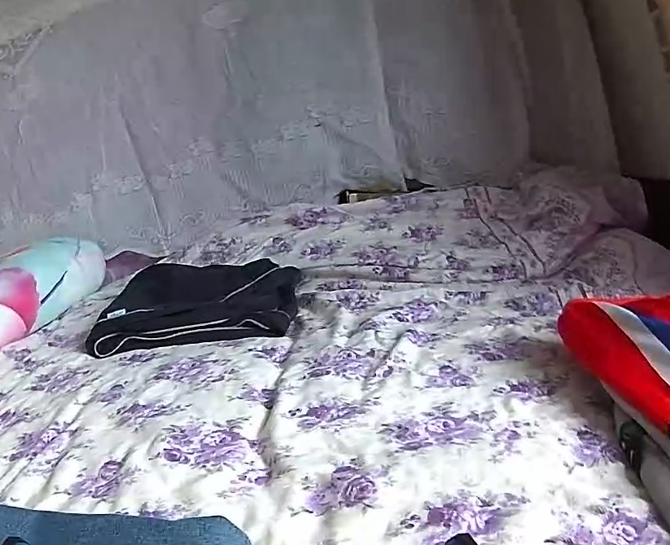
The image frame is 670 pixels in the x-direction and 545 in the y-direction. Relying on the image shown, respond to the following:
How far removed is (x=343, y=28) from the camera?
823mm

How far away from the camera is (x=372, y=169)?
0.860 metres

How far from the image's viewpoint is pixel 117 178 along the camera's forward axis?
2.999ft

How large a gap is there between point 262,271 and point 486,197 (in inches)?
16.43

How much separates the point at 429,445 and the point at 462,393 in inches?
3.44

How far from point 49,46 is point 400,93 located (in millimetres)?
695

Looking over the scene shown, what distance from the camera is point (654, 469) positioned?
0.230 meters

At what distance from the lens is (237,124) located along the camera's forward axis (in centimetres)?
87.0

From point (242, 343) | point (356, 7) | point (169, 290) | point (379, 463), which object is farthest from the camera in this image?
point (356, 7)

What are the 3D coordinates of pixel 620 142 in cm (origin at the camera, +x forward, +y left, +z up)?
(83.9, -55.4, 28.3)

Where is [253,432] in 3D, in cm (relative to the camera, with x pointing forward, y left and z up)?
(34.0, 5.7, -11.4)

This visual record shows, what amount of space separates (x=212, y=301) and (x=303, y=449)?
0.347m

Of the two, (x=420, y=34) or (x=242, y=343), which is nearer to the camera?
(x=242, y=343)

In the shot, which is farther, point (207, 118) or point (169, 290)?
point (207, 118)

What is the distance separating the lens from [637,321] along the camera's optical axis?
340 millimetres

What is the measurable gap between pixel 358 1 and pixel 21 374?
2.658 feet

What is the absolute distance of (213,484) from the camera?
0.274 meters

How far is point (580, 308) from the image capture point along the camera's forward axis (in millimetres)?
399

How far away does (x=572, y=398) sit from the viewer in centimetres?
34.4

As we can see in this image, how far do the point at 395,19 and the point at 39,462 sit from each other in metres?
0.859

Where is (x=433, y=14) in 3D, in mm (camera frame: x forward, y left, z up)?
(822, -195, 479)

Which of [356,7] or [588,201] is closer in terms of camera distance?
[588,201]

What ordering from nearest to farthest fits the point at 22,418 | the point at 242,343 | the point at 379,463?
the point at 379,463
the point at 22,418
the point at 242,343
